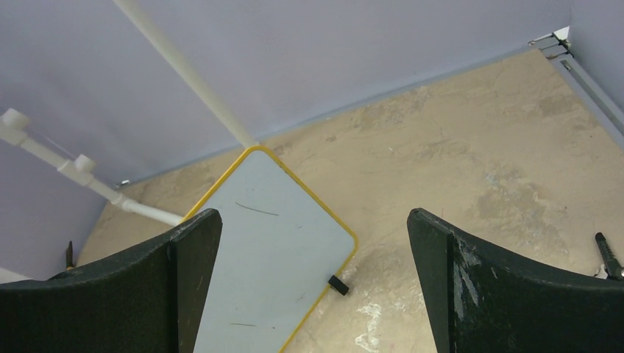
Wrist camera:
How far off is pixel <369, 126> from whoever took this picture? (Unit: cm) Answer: 62.8 cm
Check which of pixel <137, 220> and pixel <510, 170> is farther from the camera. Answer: Pixel <137, 220>
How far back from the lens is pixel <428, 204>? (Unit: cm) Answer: 47.2 cm
